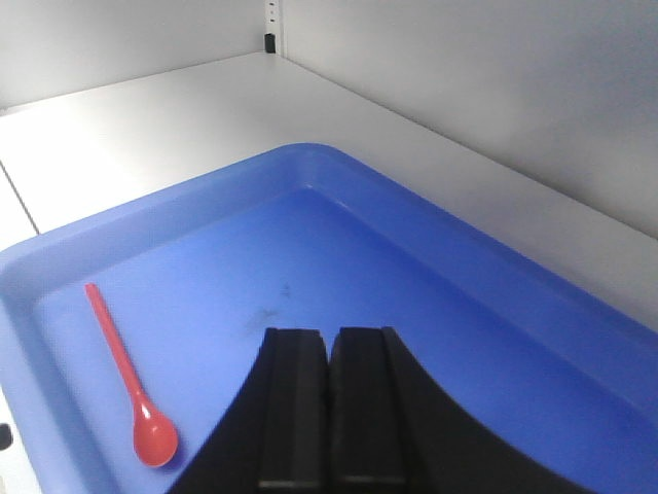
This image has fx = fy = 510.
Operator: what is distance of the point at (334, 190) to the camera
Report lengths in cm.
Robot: 38.6 cm
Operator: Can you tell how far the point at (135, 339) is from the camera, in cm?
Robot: 27.7 cm
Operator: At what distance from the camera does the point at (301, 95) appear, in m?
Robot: 0.557 m
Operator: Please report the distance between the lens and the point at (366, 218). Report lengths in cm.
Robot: 36.5 cm
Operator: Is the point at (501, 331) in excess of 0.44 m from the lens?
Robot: no
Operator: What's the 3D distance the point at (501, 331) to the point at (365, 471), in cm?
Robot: 23.3 cm
